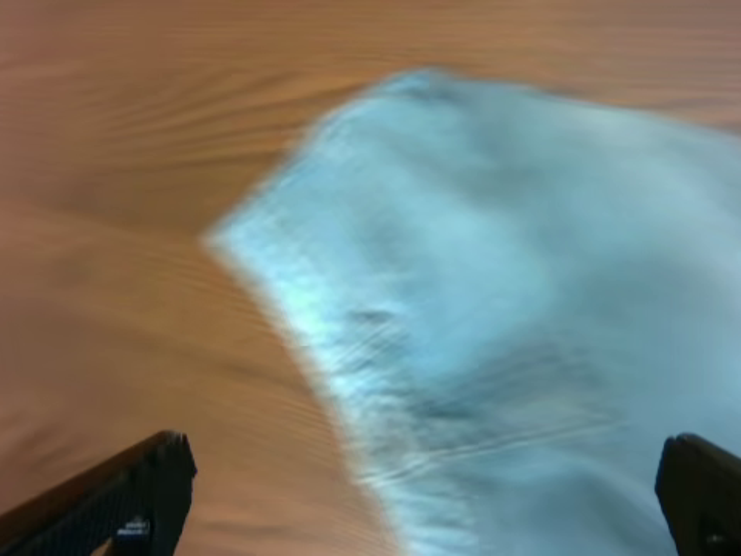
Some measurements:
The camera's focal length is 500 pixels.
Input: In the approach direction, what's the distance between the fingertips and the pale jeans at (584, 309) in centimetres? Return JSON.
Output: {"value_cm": 15.7}
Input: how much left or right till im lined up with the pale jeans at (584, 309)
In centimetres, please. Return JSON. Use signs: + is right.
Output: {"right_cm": 8.1}
